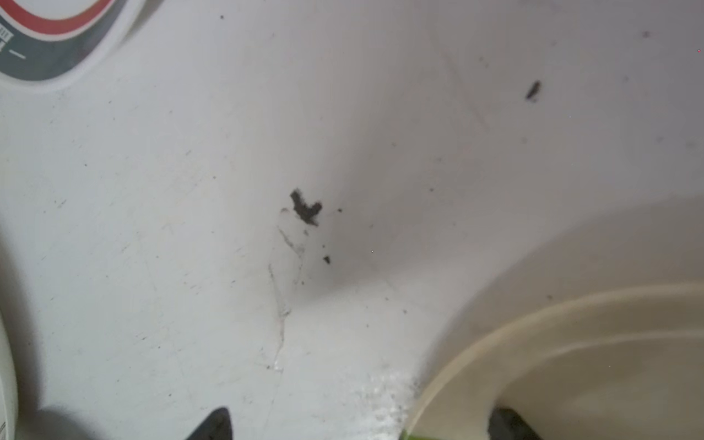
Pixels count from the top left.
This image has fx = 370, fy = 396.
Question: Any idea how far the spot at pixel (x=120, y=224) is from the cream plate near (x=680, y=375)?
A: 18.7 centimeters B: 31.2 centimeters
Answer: A

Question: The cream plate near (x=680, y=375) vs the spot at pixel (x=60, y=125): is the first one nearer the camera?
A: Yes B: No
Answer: A

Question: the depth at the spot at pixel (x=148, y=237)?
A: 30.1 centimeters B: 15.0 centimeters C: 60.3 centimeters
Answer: B

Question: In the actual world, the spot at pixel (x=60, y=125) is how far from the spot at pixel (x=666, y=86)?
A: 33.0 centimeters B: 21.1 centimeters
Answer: B

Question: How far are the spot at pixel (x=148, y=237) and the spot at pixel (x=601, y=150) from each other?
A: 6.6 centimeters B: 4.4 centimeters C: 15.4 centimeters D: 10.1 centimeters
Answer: C

